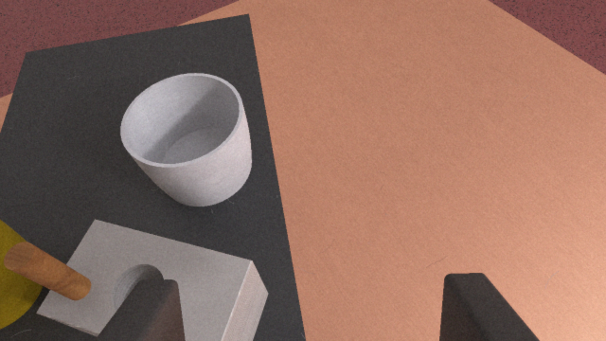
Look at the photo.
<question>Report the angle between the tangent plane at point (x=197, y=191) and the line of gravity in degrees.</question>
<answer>5°</answer>
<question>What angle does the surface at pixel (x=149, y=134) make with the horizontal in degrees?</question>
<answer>86°</answer>
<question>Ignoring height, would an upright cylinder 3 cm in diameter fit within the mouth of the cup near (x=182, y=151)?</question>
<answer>yes</answer>
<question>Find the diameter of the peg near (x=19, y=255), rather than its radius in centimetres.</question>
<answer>1 cm</answer>
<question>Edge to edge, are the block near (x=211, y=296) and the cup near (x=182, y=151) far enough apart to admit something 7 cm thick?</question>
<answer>no</answer>
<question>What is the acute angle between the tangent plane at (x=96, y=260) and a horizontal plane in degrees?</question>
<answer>0°</answer>
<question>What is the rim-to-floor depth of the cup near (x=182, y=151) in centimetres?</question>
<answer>5 cm</answer>
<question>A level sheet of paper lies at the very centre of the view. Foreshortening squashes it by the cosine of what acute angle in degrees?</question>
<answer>34°</answer>
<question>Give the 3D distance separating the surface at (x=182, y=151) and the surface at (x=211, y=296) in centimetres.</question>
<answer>13 cm</answer>
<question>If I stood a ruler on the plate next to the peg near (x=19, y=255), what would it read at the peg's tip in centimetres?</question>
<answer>4 cm</answer>
